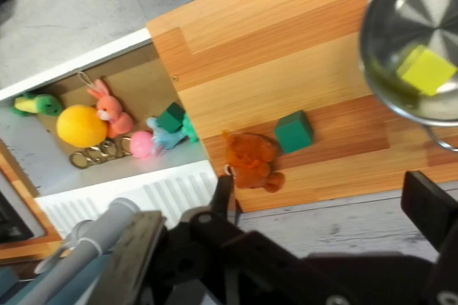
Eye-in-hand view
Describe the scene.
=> A robot gripper is above a wooden surface holding an orange-brown plush-like toy, a green cube and a shiny metal container with a yellow-green block in it. To the left, an open white drawer holds small colourful toys, a round yellow-orange object and some metal rings. A grey floor with a wood-like pattern shows below.
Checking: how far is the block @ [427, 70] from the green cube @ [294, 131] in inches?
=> 4.8 inches
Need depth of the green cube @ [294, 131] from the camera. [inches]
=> 11.6 inches
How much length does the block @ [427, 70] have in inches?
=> 1.6 inches
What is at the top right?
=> A shiny metal pot or bowl.
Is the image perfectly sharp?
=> No, it's slightly blurry.
